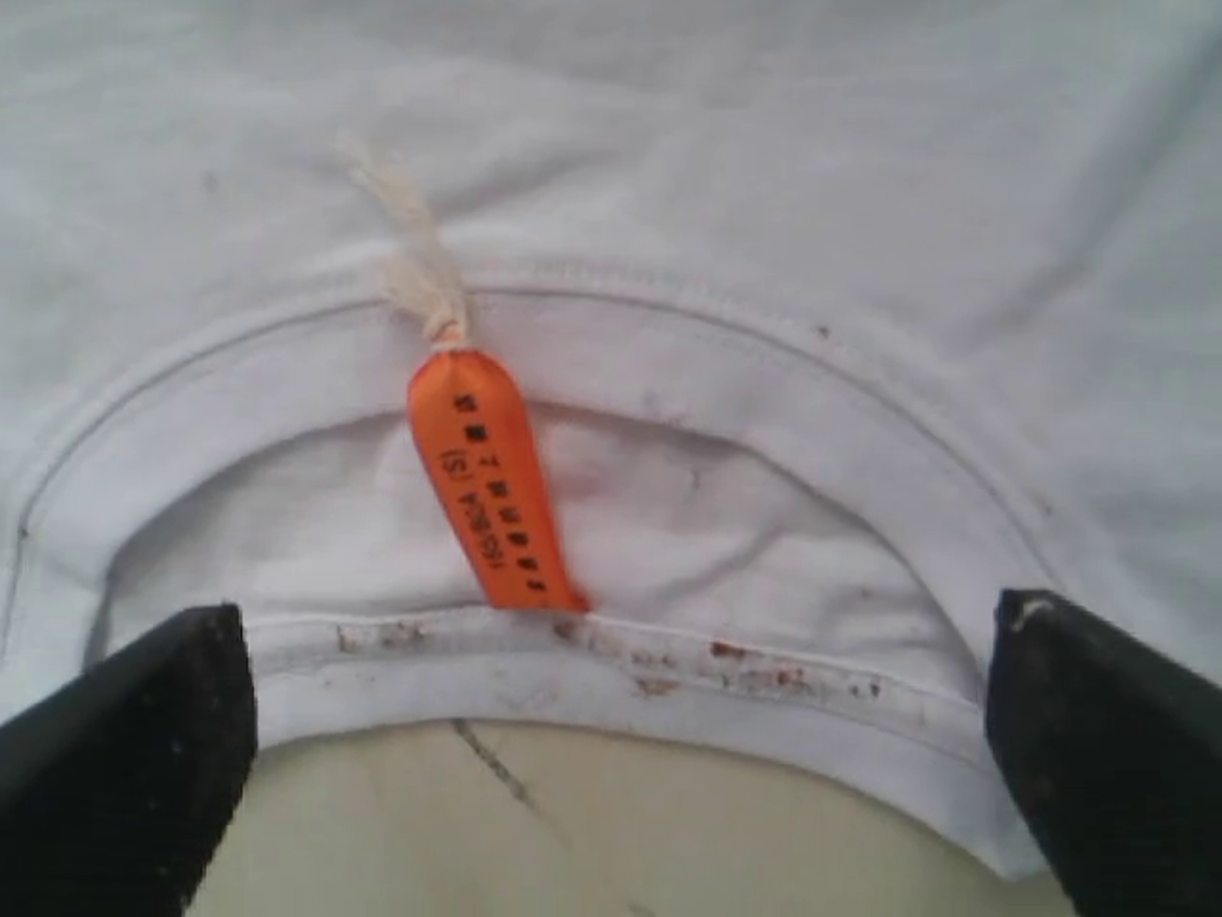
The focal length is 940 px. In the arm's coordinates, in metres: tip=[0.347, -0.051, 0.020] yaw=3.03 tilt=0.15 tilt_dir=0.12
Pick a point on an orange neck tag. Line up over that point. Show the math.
Orange neck tag: at (493, 480)
Going straight down, the gripper lands at: (649, 527)
Error right in the picture: about -0.022 m
Error up in the picture: about 0.015 m
Picture right, in the arm's axes = (cos(yaw), sin(yaw)) = (cos(3.03), sin(3.03)) = (-0.994, 0.111)
Picture up, in the arm's axes = (-sin(yaw), cos(yaw)) = (-0.111, -0.994)
Move = error right * picture right + error up * picture up = -0.022 * (-0.994, 0.111) + 0.015 * (-0.111, -0.994) = (0.020, -0.017) m
New position = tip + move = (0.347, -0.051) + (0.020, -0.017) = (0.367, -0.068) m
Distance to move = sqrt(0.020^2 + (-0.017)^2) = 0.026 m
Lined up to begin with (within 0.02 m)? 0.026 >= 0.02, so no
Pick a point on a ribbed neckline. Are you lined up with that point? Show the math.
Ribbed neckline: at (631, 660)
Going straight down, the gripper lands at: (649, 527)
Error right in the picture: about -0.002 m
Error up in the picture: about -0.024 m
Picture right, in the arm's axes = (cos(yaw), sin(yaw)) = (cos(3.03), sin(3.03)) = (-0.994, 0.111)
Picture up, in the arm's axes = (-sin(yaw), cos(yaw)) = (-0.111, -0.994)
Move = error right * picture right + error up * picture up = -0.002 * (-0.994, 0.111) + (-0.024) * (-0.111, -0.994) = (0.005, 0.024) m
New position = tip + move = (0.347, -0.051) + (0.005, 0.024) = (0.352, -0.027) m
Distance to move = sqrt(0.005^2 + 0.024^2) = 0.025 m
Lined up (within 0.02 m)? 0.025 >= 0.02, so no
